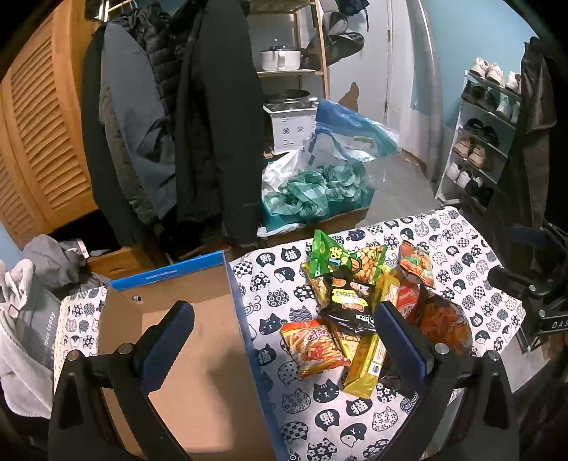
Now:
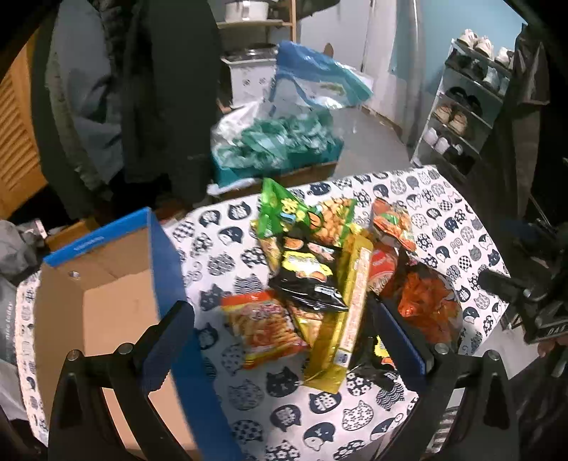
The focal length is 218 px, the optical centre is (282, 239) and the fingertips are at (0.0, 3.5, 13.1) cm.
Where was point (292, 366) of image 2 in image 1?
[334, 379]
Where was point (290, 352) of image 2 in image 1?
[335, 365]
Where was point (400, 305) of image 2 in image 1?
[420, 328]
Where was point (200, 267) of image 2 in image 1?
[260, 300]
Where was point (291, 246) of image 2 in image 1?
[337, 284]
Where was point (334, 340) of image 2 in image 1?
[369, 355]
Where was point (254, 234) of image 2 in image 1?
[304, 274]
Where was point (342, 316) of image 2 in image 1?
[375, 337]
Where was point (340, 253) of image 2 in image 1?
[374, 289]
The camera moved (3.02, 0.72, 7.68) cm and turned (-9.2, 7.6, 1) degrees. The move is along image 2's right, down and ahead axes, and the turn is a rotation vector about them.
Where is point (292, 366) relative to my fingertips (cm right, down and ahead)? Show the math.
In image 1: (334, 379)
Lens distortion: too large to triangulate
Depth ~ 23.2 cm
Right of the camera ~ 1.2 cm
Down from the camera ~ 15.4 cm
From the fingertips = (right, down, depth) - fingertips = (1.2, 15.4, 23.2) - (0.0, 3.5, 13.1) = (1.2, 11.9, 10.1) cm
Would closing now pinch that exact spot? no
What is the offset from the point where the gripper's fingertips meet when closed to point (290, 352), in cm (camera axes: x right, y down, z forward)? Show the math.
In image 1: (335, 365)
Lens distortion: too large to triangulate
Depth ~ 21.5 cm
Right of the camera ~ 0.9 cm
Down from the camera ~ 12.3 cm
From the fingertips = (right, down, depth) - fingertips = (0.9, 12.3, 21.5) - (0.0, 3.5, 13.1) = (0.9, 8.8, 8.4) cm
Would closing now pinch that exact spot? no
